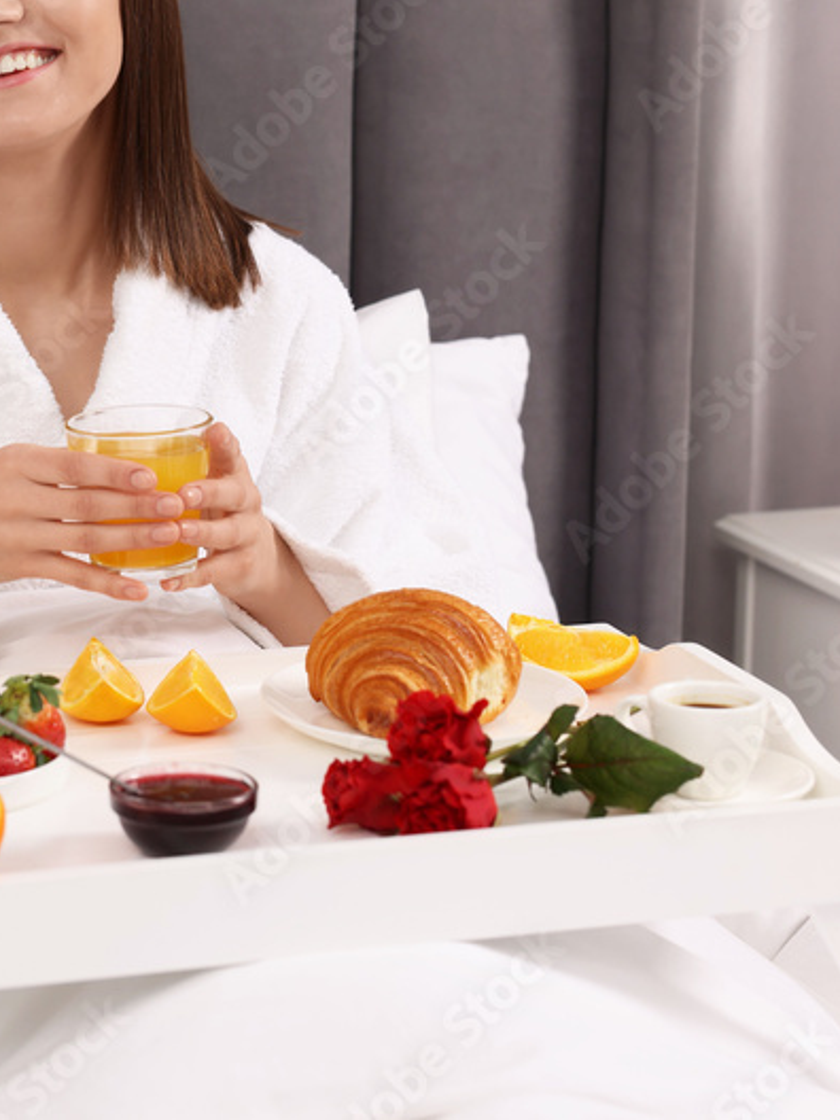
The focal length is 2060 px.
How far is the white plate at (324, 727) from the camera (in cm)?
145.0
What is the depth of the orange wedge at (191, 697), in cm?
141.2
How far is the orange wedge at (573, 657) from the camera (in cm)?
155.3
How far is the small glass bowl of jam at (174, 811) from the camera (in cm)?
117.3
